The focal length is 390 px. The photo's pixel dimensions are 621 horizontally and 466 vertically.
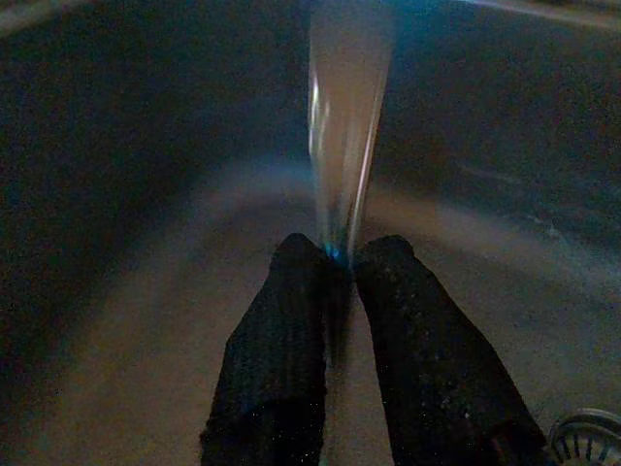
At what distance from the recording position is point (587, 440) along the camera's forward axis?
251 mm

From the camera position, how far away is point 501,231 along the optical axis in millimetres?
316

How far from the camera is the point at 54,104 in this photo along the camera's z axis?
0.186 metres

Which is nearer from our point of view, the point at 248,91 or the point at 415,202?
the point at 248,91

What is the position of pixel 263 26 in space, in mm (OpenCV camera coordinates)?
(-29, -129, 252)

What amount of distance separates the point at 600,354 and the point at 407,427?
0.982 feet

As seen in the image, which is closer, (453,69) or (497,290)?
(453,69)

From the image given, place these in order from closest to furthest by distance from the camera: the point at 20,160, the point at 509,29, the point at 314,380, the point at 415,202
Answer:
1. the point at 314,380
2. the point at 20,160
3. the point at 509,29
4. the point at 415,202

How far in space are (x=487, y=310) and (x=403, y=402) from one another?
0.267m

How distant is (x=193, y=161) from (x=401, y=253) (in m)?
0.233

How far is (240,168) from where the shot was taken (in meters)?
0.312

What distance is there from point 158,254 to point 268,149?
116mm

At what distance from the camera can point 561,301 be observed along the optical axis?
0.300 meters

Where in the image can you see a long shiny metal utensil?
(344, 126)

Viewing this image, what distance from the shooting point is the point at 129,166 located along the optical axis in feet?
0.793

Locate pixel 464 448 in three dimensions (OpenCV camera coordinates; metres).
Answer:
(0.022, 0.030, 0.054)

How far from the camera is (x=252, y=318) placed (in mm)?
69

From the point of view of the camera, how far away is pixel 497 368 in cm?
6.2
